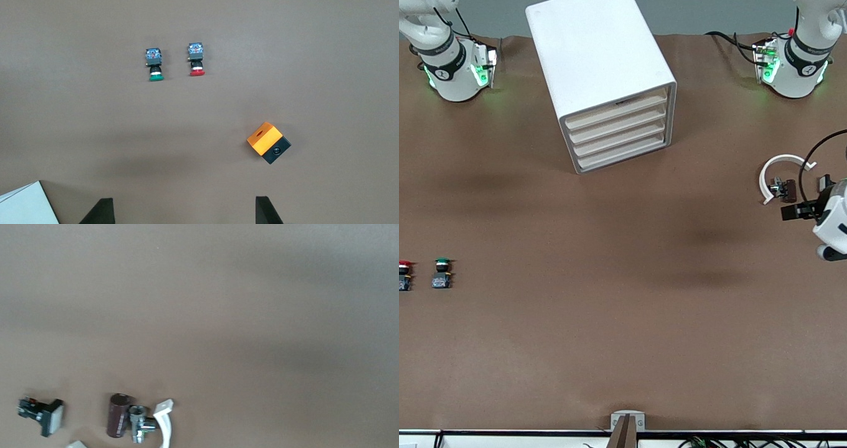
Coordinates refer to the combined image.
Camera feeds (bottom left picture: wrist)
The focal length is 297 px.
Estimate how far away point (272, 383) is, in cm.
41.7
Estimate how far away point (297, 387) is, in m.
0.418
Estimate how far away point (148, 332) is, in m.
0.391
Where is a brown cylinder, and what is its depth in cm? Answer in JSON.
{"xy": [117, 414], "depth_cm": 41.8}
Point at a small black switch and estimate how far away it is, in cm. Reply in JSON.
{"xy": [44, 412], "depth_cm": 42.2}
